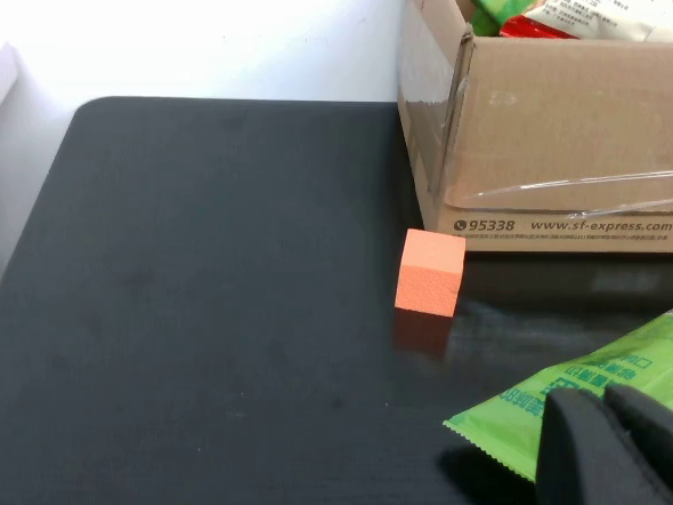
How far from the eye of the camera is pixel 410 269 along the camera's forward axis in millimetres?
406

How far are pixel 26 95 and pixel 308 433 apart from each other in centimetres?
43.6

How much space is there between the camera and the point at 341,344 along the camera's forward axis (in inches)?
15.86

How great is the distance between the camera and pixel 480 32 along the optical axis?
21.22 inches

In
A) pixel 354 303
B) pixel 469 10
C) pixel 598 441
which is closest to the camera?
pixel 598 441

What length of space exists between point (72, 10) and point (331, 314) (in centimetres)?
35.2

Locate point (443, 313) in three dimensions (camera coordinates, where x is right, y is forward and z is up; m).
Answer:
(0.066, 0.425, -0.038)

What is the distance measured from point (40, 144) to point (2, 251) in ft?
0.473

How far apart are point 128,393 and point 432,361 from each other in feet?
0.558

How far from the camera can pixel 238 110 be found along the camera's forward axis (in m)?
0.605

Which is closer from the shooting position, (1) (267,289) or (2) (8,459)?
(2) (8,459)

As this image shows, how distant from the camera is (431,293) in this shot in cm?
41.6

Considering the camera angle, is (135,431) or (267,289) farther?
(267,289)

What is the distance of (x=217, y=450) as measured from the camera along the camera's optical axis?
345mm

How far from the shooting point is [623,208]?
1.461 ft

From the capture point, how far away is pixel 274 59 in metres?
0.605

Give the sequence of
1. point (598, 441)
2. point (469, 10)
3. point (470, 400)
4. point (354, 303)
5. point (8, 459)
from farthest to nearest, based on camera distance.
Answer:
point (469, 10)
point (354, 303)
point (470, 400)
point (8, 459)
point (598, 441)

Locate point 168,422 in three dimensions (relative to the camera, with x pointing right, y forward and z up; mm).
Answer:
(-87, 356, -88)

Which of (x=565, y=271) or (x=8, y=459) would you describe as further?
(x=565, y=271)

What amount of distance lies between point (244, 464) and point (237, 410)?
3.2 centimetres

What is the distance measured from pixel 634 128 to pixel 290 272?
223 millimetres

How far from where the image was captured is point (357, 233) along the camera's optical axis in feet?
1.584

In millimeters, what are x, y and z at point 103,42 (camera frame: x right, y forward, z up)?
(-198, 588, 178)
